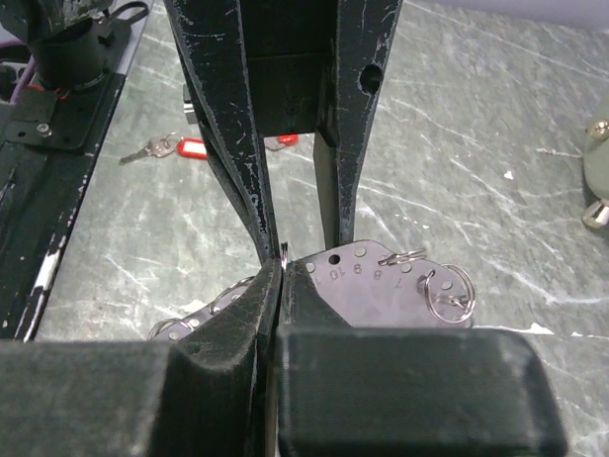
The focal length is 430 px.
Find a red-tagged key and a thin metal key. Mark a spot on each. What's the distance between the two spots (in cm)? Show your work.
Red-tagged key: at (189, 147), depth ≈ 42.6 cm
Thin metal key: at (160, 147), depth ≈ 42.5 cm
Gap across the image ≈ 2.8 cm
Depth gap = 42.6 − 42.5 = 0.1 cm
Distance = √(gap across the image² + depth gap²) = √(2.8² + 0.1²) = 2.8 cm
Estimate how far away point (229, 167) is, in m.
0.14
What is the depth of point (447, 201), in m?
0.45
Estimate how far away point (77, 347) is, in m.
0.03
